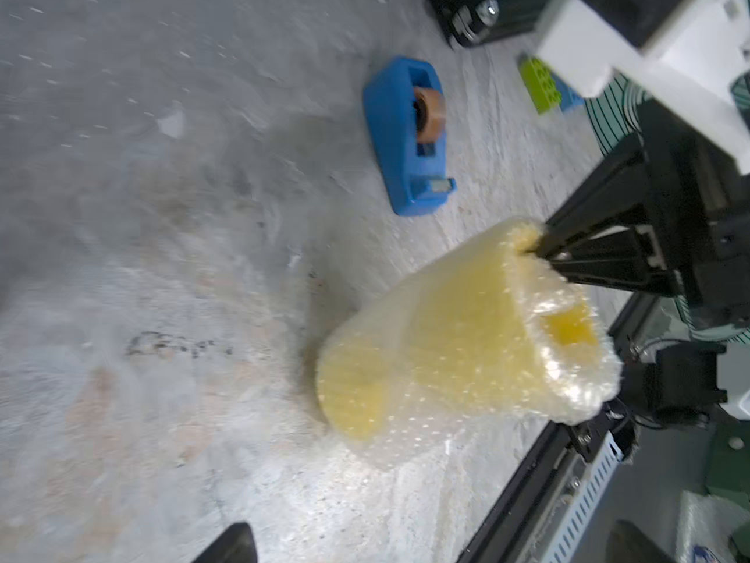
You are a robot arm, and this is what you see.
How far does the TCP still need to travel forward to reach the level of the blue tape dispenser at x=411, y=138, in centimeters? 30.7 cm
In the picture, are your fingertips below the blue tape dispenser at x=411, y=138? Yes
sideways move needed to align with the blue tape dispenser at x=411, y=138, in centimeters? Left by 1.7 cm
